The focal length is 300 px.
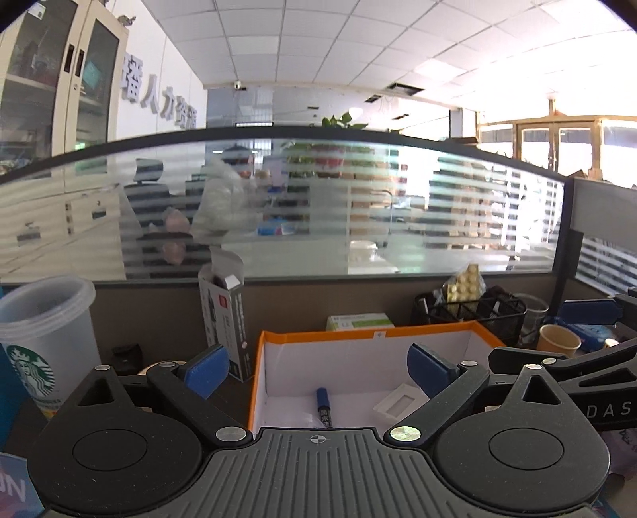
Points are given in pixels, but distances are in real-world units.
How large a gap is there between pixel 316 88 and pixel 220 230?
196.15 inches

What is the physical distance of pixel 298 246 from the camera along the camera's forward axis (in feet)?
1.395

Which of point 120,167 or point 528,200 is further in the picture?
point 528,200

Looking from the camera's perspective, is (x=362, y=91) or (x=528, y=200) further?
(x=362, y=91)

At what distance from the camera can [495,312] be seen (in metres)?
0.442

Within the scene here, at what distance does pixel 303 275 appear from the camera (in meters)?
0.440

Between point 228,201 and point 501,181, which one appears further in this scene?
point 501,181

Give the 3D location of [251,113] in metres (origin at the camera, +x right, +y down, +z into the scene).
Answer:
(-1.138, -2.660, 4.301)

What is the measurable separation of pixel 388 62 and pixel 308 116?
180.2 cm

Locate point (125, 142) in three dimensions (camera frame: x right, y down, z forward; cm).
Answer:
(-28.1, -19.2, 33.0)

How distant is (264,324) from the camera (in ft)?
1.461

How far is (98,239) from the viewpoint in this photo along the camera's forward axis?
0.369 m

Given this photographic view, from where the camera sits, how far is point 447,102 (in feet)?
14.217

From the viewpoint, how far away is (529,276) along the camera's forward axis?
0.504 m

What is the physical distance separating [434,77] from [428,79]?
4.62 inches

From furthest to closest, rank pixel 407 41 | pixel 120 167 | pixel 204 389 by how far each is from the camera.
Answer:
pixel 407 41 > pixel 120 167 > pixel 204 389

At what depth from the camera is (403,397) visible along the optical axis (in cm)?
36.2

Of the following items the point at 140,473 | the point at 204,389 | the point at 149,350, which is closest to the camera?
the point at 140,473

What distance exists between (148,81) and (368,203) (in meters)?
2.677

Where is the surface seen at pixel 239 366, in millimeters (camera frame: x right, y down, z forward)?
(-111, 127, 390)

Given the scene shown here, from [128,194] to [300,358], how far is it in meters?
0.337

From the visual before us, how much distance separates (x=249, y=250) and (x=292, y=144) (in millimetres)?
161

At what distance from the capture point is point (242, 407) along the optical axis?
35.2 centimetres
